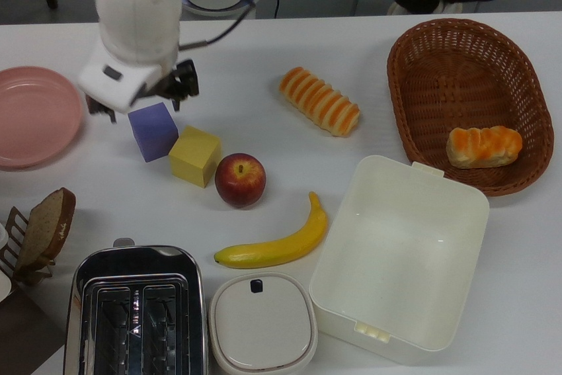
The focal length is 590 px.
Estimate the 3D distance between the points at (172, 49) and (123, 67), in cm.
5.7
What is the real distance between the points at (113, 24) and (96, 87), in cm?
8.7
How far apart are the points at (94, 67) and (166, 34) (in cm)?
9.7
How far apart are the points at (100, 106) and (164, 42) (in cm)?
20.3
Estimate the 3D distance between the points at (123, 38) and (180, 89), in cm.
22.3
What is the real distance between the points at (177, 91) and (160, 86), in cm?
8.4
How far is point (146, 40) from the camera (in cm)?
60.5
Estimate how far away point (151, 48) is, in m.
0.628
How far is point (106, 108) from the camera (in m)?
0.800
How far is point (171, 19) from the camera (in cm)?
59.3
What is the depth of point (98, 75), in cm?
65.1
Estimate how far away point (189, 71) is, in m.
0.776
